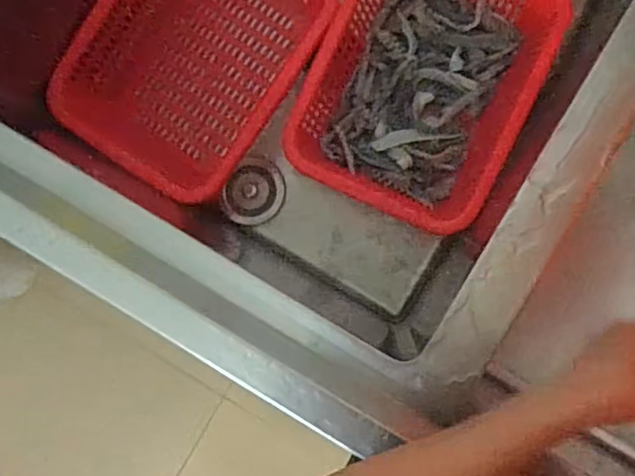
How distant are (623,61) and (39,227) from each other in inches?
19.40

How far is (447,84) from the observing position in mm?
725

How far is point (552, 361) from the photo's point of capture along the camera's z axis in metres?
0.793

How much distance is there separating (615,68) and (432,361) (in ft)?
0.914

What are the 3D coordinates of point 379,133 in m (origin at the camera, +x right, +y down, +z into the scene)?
(0.076, -0.127, 0.735)

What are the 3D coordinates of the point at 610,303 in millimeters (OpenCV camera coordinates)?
(377, 84, 761)

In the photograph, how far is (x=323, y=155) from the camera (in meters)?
0.729

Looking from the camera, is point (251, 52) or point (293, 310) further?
point (251, 52)

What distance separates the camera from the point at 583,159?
47.3cm

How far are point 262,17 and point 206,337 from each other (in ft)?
1.450

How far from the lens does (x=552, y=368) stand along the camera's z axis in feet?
2.609

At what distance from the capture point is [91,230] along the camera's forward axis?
507mm

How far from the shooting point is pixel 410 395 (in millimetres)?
492

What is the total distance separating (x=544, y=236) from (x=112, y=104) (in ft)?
1.683

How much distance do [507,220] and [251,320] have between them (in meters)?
0.223

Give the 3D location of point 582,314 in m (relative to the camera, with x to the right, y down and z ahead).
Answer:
(0.351, 0.101, 0.783)

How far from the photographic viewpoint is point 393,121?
2.413 ft

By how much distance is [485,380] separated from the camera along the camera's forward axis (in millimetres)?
495

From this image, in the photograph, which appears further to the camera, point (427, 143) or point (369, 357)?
point (427, 143)

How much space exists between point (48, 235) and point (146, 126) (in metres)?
0.281
